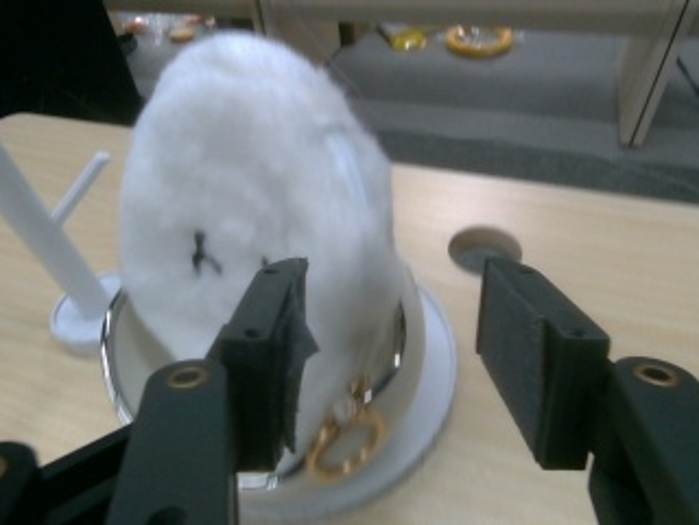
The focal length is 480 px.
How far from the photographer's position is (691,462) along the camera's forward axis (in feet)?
0.17

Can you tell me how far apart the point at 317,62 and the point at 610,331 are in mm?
1926

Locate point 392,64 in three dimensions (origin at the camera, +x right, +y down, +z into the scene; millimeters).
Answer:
(183, -848, 2030)

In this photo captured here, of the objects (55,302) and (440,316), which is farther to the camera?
(55,302)

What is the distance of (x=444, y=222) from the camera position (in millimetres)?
356

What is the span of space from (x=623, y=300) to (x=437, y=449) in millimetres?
154

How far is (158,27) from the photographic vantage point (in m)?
2.67

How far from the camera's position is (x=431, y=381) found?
0.25m

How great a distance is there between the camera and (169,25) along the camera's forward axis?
2.70m

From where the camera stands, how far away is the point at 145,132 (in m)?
0.17

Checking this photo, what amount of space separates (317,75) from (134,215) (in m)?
0.10

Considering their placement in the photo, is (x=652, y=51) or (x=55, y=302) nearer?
(x=55, y=302)

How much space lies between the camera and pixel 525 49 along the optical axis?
2.03 m

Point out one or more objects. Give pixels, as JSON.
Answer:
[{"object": "gold ring", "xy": [341, 449]}]

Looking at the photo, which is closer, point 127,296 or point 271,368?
point 271,368

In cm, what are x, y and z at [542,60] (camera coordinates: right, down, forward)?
(79.9, -83.6, 195.0)

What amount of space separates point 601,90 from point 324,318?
1.97 m

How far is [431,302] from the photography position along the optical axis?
0.29m
